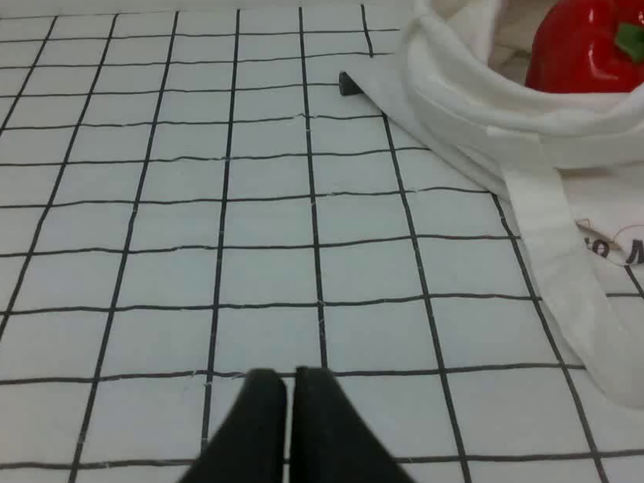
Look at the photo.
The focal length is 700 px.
How far away does pixel (222, 390) sit from the point where this was shot?
Answer:
That's 27.6 cm.
Is pixel (639, 96) out past 58 cm from the camera? (Y/N)
Answer:
N
pixel (101, 192) further from lens than pixel (97, 363)
(Y/N)
Answer:
Y
Depth to pixel (258, 252), please.
Answer:
I'd estimate 33.6 cm.
